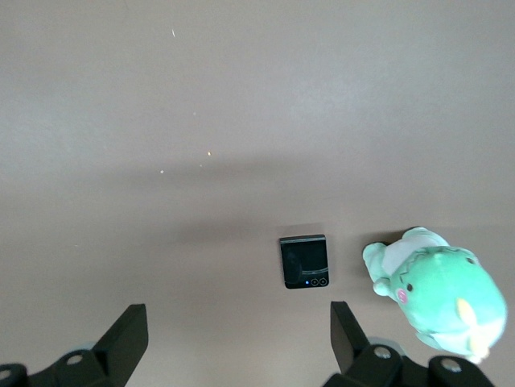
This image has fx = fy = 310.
[INFO] nearest to gripper (the plush toy | the black phone): the plush toy
